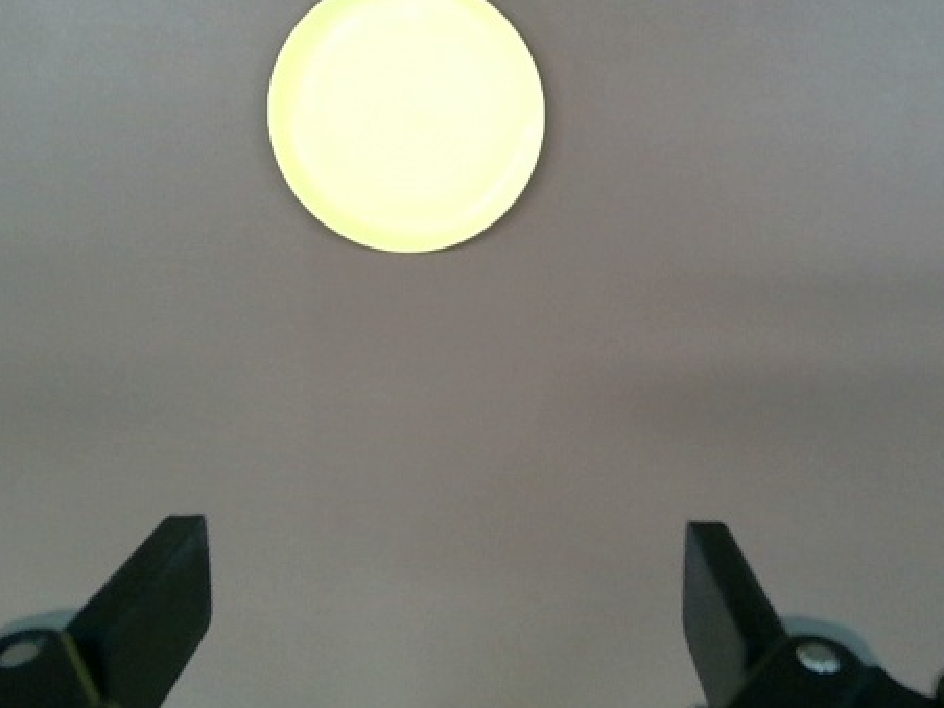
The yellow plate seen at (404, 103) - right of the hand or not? no
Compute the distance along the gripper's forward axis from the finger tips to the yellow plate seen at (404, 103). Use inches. 16.0 inches forward.
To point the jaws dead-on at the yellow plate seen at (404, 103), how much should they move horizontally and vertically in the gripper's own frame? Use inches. 2.2 inches left, 4.4 inches up.
